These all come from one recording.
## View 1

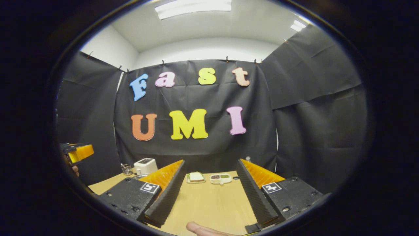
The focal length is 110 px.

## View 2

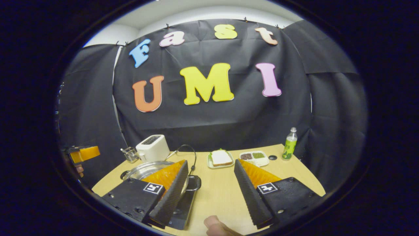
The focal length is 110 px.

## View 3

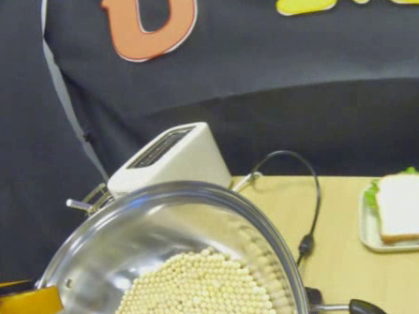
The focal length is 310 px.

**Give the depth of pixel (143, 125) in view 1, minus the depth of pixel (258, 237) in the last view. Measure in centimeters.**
76 centimetres

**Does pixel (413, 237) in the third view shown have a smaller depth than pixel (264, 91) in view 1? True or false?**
true

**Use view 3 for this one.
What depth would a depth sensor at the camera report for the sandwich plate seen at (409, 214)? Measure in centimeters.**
35 centimetres

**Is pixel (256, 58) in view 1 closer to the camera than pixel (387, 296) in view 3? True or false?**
false

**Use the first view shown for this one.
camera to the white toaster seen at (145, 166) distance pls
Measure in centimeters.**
63 centimetres

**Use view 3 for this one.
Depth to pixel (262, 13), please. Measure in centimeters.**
57 centimetres

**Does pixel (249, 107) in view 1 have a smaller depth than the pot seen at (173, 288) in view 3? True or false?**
false

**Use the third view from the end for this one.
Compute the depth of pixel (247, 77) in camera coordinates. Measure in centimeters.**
114 centimetres

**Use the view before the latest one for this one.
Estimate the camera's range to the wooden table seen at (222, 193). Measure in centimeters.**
34 centimetres

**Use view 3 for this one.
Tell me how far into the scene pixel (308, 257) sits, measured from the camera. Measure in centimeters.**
41 centimetres

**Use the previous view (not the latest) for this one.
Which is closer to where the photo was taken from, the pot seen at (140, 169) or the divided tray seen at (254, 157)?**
the pot

